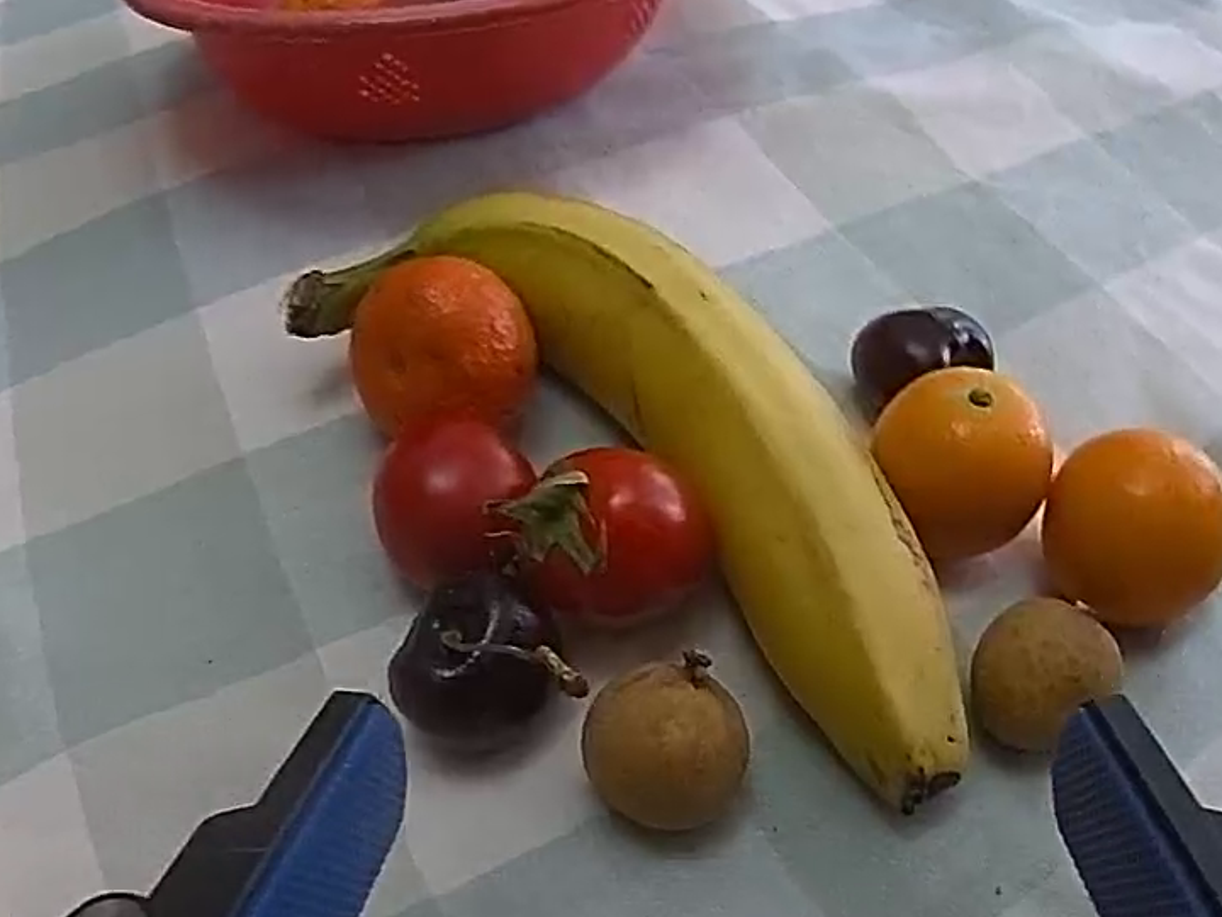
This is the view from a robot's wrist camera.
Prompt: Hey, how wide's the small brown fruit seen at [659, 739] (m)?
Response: 0.026 m

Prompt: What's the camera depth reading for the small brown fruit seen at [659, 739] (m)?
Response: 0.156 m

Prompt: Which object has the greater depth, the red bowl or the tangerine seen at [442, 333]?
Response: the red bowl

